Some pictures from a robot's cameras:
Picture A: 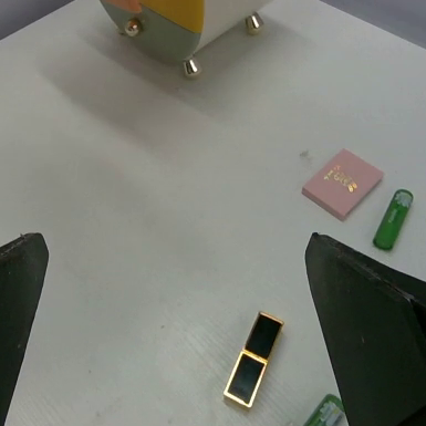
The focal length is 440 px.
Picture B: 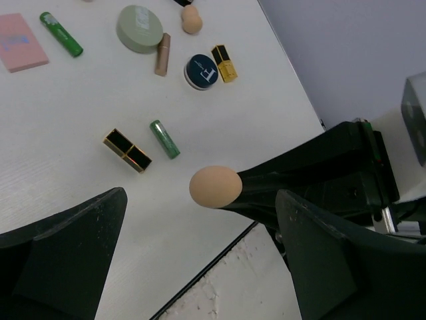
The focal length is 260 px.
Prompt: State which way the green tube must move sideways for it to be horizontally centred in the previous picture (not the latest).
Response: left

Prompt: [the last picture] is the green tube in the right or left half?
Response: left

